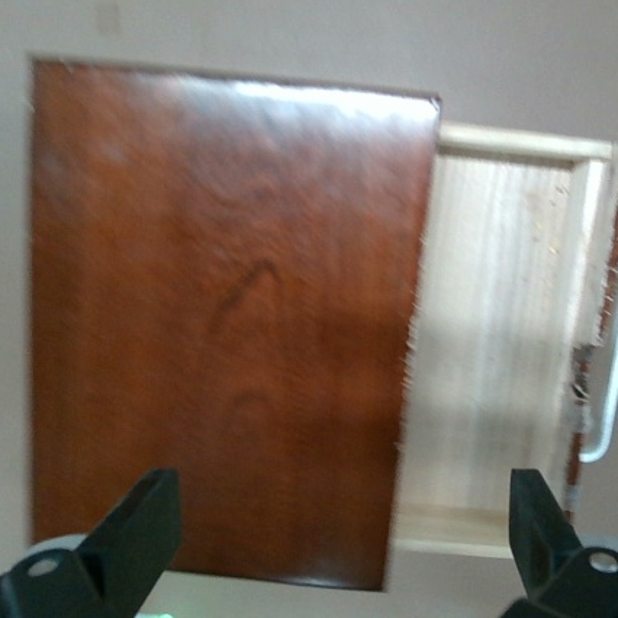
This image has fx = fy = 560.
(1) How far the fingers are from the handle at (598, 451)?
[1] 75.6 cm [2] 34.6 cm
Solution: 2
